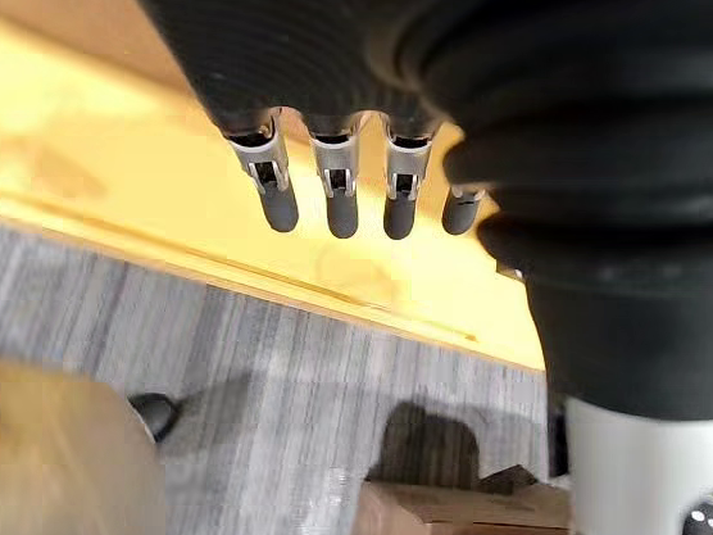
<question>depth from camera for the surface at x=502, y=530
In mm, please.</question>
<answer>about 409 millimetres</answer>
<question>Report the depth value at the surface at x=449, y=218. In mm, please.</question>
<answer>about 156 millimetres</answer>
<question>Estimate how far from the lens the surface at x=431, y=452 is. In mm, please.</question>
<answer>about 600 millimetres</answer>
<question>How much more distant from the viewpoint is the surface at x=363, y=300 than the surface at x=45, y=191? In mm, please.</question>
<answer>about 80 millimetres</answer>
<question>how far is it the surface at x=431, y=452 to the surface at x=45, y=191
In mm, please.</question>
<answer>about 581 millimetres</answer>
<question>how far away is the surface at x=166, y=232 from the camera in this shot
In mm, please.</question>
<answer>about 319 millimetres</answer>
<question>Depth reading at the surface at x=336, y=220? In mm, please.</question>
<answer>about 183 millimetres</answer>
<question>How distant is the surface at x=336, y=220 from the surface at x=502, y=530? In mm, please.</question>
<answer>about 428 millimetres</answer>
